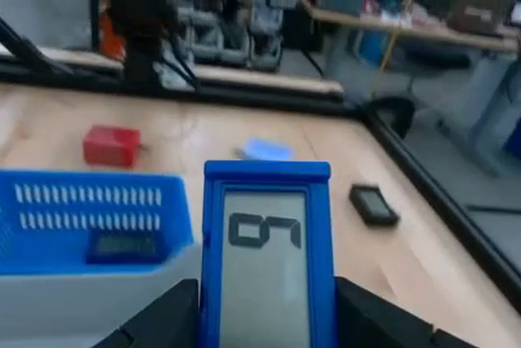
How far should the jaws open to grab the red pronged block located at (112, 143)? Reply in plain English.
The width across the red pronged block located at (112, 143) works out to 5.7 cm.
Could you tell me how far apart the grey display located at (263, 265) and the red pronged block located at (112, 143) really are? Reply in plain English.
The direct distance between the grey display located at (263, 265) and the red pronged block located at (112, 143) works out to 36.5 cm.
